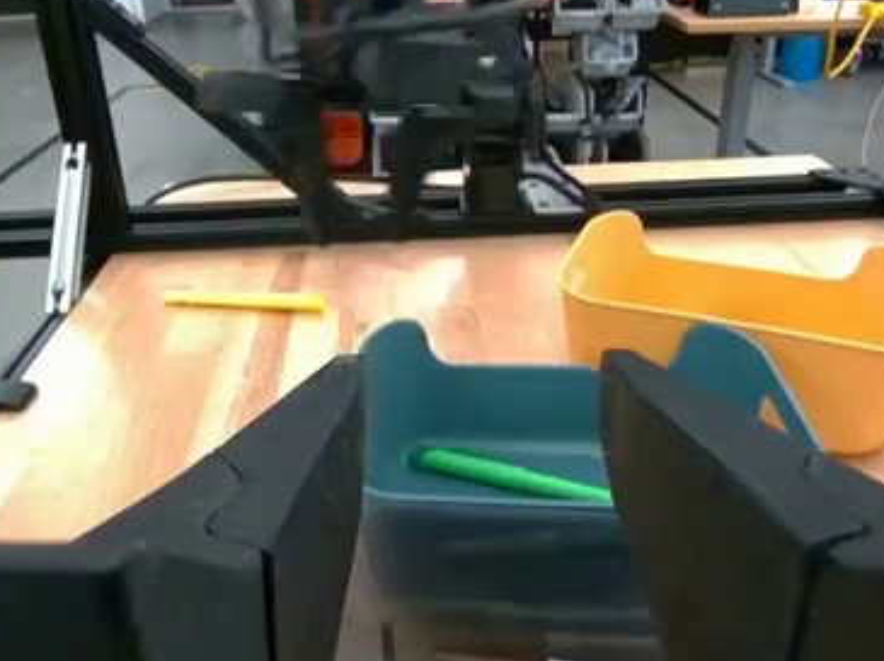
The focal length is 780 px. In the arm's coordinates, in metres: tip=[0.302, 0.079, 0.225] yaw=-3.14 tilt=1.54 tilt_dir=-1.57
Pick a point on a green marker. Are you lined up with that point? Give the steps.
Green marker: at (507, 473)
Going straight down, the gripper lands: below the picture
Offset right in the picture ≈ 0.026 m
Offset up in the picture ≈ 0.247 m
Picture right, in the arm's axes = (cos(yaw), sin(yaw)) = (cos(-3.14), sin(-3.14)) = (-1.000, -0.002)
Picture up, in the arm's axes = (-sin(yaw), cos(yaw)) = (0.002, -1.000)
Move = offset right * picture right + offset up * picture up = 0.026 * (-1.000, -0.002) + 0.247 * (0.002, -1.000) = (-0.026, -0.247) m
Goal = tip + move = (0.302, 0.079) + (-0.026, -0.247) = (0.276, -0.168) m
Distance to move = sqrt((-0.026)^2 + (-0.247)^2) = 0.248 m
Lined up (within 0.02 m)? 0.248 >= 0.02, so no
